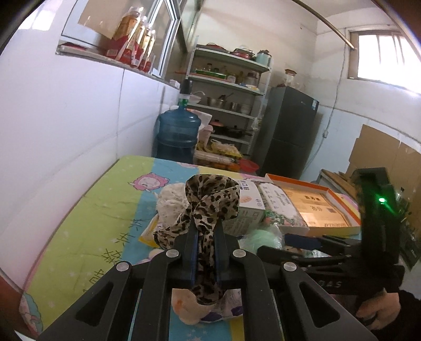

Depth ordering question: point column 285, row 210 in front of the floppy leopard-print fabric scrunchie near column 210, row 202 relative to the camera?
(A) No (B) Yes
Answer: A
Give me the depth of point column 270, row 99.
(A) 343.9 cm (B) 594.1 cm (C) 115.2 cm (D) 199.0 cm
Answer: D
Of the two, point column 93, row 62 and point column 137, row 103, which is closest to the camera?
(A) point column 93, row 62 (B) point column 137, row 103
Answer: A
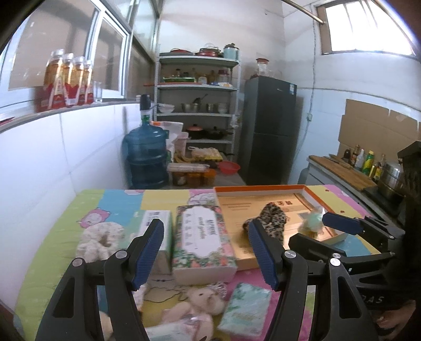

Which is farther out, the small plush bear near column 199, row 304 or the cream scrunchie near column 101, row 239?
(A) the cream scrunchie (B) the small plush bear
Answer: A
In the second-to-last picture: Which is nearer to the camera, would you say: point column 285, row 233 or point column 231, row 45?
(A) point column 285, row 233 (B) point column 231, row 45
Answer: A
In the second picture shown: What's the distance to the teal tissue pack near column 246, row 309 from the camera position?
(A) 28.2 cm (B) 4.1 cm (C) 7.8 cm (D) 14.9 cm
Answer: D
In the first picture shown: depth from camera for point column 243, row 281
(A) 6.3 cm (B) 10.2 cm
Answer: A
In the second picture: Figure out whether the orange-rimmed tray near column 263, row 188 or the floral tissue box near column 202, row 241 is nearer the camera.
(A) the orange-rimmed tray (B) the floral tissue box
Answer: B
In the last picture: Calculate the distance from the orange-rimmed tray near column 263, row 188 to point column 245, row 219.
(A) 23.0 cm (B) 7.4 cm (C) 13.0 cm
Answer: C
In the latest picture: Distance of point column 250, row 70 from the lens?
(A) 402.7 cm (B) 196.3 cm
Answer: B
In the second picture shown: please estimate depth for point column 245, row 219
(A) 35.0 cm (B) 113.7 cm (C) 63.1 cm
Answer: A
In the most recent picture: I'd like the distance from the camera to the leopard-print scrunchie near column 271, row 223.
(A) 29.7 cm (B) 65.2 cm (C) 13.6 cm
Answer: A
